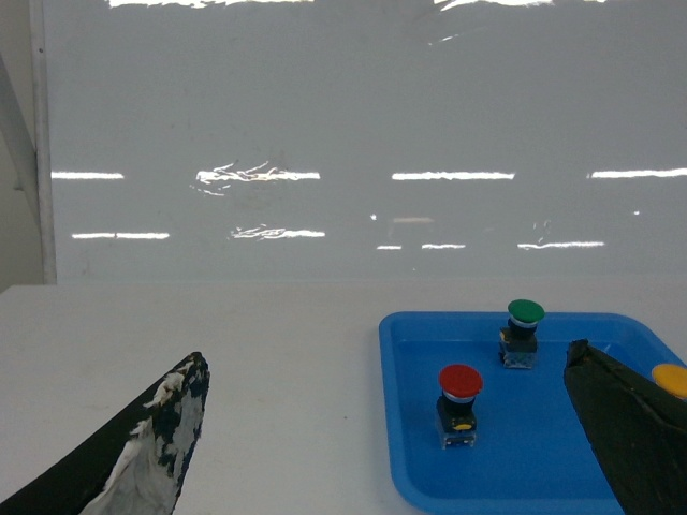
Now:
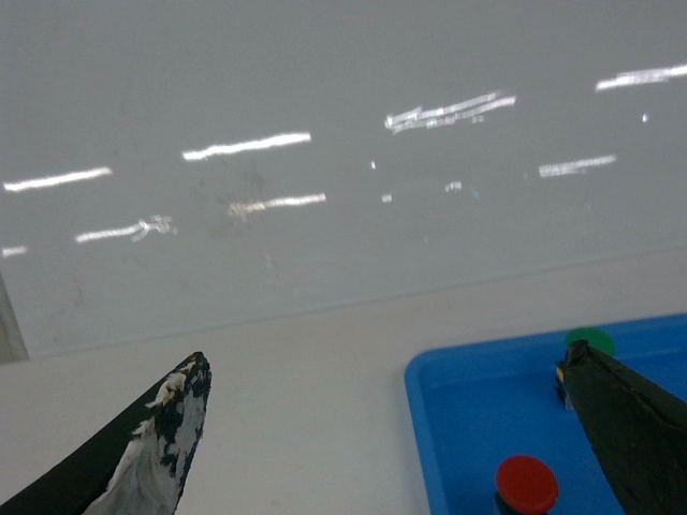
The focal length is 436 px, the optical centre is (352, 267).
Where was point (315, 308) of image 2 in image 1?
[311, 280]
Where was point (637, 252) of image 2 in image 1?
[583, 276]
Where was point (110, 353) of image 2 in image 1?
[129, 290]
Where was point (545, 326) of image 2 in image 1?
[499, 314]
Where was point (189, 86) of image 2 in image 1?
[242, 83]
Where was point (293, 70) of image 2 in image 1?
[327, 85]
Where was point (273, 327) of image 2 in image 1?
[273, 289]
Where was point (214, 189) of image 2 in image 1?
[245, 168]
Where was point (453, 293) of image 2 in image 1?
[428, 285]
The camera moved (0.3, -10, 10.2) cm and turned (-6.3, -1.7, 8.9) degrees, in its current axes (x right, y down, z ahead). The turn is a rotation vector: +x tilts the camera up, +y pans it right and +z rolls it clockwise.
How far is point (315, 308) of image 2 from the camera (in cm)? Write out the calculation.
In image 1: (311, 280)
Lens distortion: small
With the camera's turn undone = (311, 280) rotated by (6.3, 1.7, -8.9) degrees = (323, 237)
Shift in y = 237 - 308 = -71 px
Pixels from centre = 237 - 267 = -30 px
Depth = (focal length * move down - pixels from centre * move ahead) / shift = (436 * (-10) - (-30) * 10.2) / (-71) = (-4360 - (-306)) / (-71) = -4054 / (-71) = 57.1 cm
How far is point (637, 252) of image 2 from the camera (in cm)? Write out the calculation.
In image 1: (583, 276)
Lens distortion: small
With the camera's turn undone = (583, 276) rotated by (6.3, 1.7, -8.9) degrees = (597, 190)
Shift in y = 190 - 252 = -62 px
Pixels from centre = 190 - 267 = -77 px
Depth = (focal length * move down - pixels from centre * move ahead) / shift = (436 * (-10) - (-77) * 10.2) / (-62) = (-4360 - (-785.4)) / (-62) = -3574.6 / (-62) = 57.7 cm
